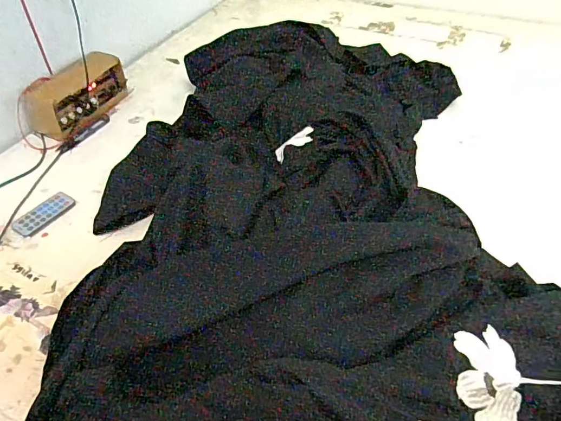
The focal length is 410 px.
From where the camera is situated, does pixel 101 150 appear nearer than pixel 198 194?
No

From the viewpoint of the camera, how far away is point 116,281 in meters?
0.447

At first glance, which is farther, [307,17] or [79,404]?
[307,17]

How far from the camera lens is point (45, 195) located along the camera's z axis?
23.77 inches

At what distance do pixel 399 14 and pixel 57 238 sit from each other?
936mm

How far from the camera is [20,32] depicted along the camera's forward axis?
642 mm

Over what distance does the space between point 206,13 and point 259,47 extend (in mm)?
448

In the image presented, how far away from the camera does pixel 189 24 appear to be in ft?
3.409

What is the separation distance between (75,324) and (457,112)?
27.13 inches

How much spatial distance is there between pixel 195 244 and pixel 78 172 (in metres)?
0.283

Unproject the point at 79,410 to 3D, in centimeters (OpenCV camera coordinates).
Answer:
(-18.7, 18.6, 36.9)

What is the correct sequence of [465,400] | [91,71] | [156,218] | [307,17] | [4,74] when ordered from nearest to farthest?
[465,400]
[156,218]
[4,74]
[91,71]
[307,17]

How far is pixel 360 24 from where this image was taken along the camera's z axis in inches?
40.39

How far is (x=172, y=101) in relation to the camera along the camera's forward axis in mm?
773

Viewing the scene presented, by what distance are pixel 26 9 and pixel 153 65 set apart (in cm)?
26.4

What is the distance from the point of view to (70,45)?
70.1cm

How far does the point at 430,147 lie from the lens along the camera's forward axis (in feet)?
2.311

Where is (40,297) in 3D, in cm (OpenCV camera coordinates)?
(-29.1, 10.5, 47.7)

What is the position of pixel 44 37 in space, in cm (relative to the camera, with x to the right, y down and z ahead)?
(-40.2, -29.5, 66.9)

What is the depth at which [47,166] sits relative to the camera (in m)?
0.640

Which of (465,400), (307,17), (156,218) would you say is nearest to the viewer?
(465,400)

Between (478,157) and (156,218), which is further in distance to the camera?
(478,157)

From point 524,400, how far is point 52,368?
44.0 cm
